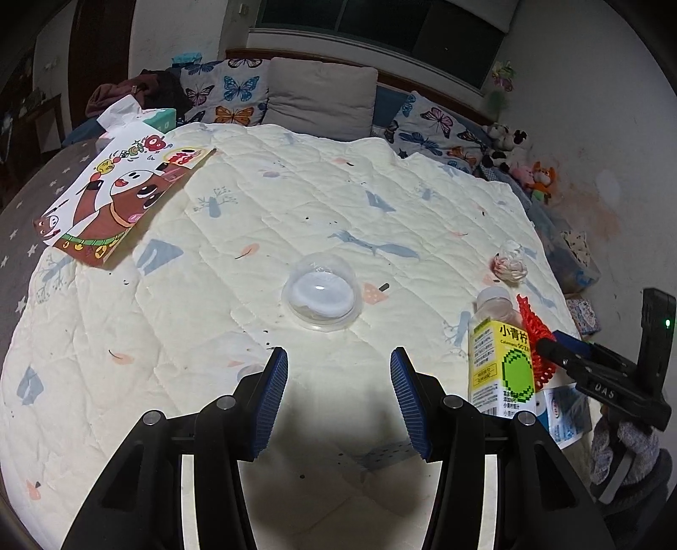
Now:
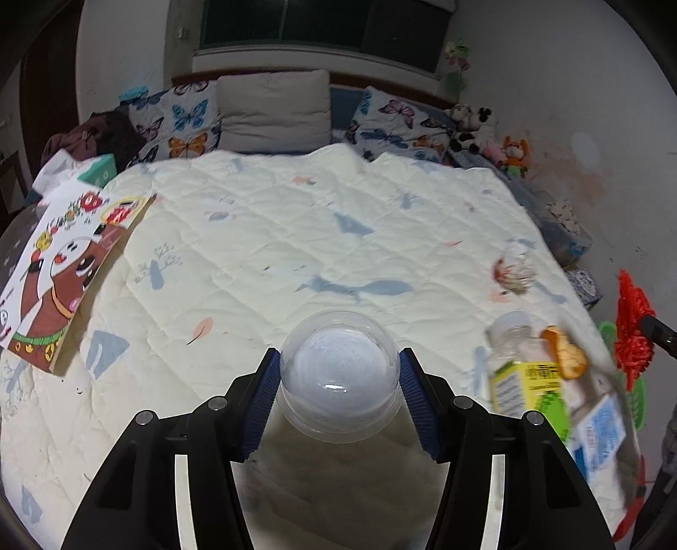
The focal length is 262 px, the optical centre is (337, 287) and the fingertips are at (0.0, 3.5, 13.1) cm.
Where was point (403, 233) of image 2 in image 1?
[418, 216]
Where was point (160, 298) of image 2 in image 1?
[216, 224]
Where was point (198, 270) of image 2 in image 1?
[251, 210]
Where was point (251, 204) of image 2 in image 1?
[299, 171]
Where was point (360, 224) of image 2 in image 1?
[385, 203]
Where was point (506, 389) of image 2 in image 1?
[481, 342]
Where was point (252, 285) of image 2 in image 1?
[293, 228]
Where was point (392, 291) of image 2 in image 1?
[401, 254]
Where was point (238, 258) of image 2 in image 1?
[284, 208]
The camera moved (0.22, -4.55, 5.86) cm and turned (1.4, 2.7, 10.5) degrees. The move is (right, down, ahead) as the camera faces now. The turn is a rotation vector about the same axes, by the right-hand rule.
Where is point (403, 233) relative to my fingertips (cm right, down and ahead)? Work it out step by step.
Match in image 1: (418, 216)
Lens distortion: too large to triangulate
Depth by eye ≈ 29.7 cm
Right of the camera ≈ 7.8 cm
Down from the camera ≈ -6.5 cm
From the fingertips = (right, down, depth) - fingertips = (7.8, -6.5, 29.7) - (0.0, 3.5, 13.1) = (7.8, -10.0, 16.6) cm
Is that point where the fingertips would close? no
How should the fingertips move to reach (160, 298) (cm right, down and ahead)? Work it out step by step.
Match in image 1: (216, 224)
Lens distortion: too large to triangulate
Depth by eye ≈ 18.9 cm
Right of the camera ≈ -15.3 cm
Down from the camera ≈ 0.9 cm
From the fingertips = (right, down, depth) - fingertips = (-15.3, 0.9, 18.9) - (0.0, 3.5, 13.1) = (-15.3, -2.6, 5.8) cm
Is that point where the fingertips would close? no
